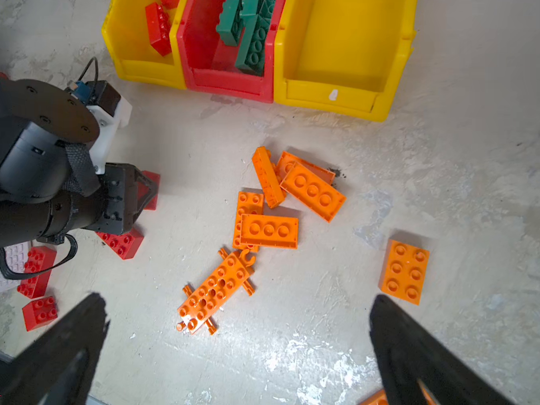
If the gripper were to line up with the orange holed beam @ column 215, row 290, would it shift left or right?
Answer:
That's left.
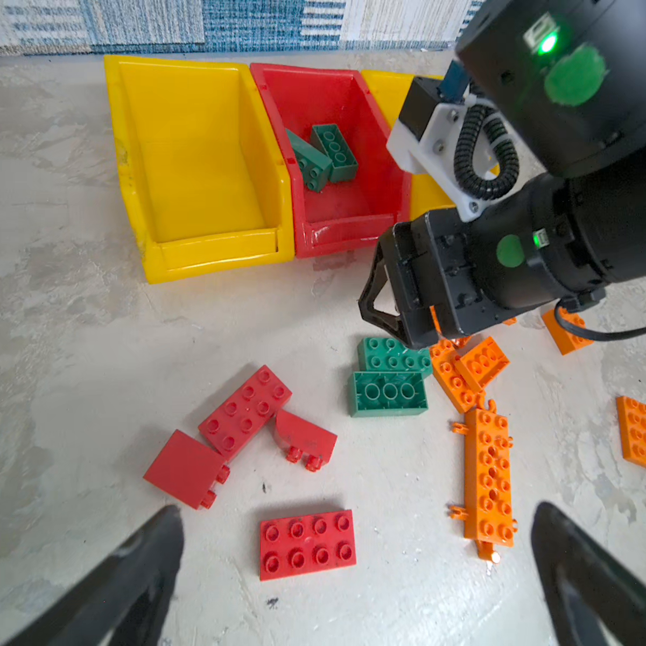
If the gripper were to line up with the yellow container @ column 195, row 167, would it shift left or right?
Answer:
That's left.
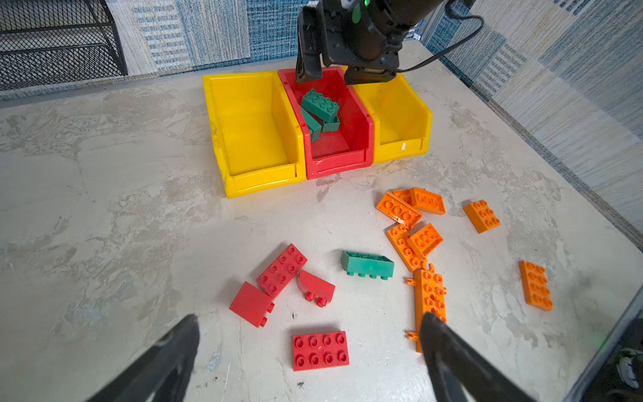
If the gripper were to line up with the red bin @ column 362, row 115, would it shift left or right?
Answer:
That's right.
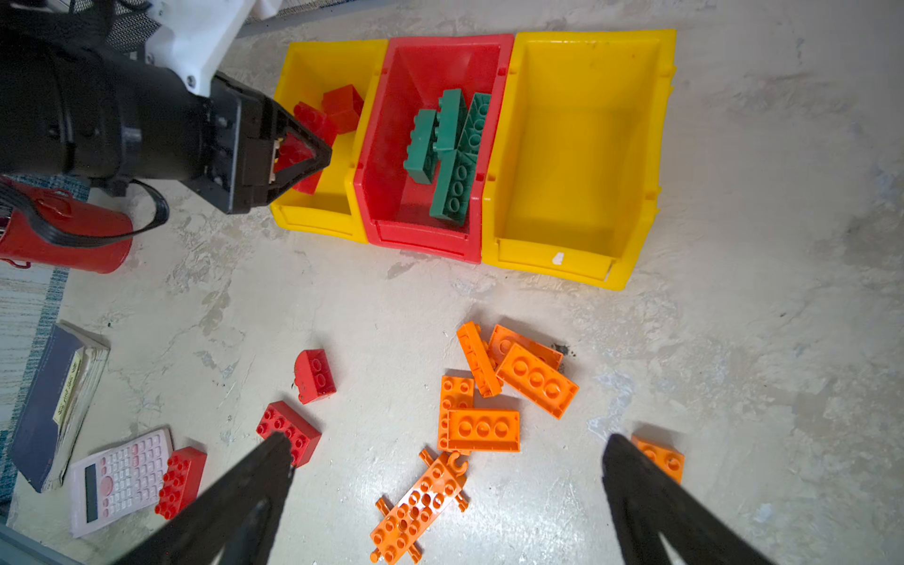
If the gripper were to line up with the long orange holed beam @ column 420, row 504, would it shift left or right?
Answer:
That's left.
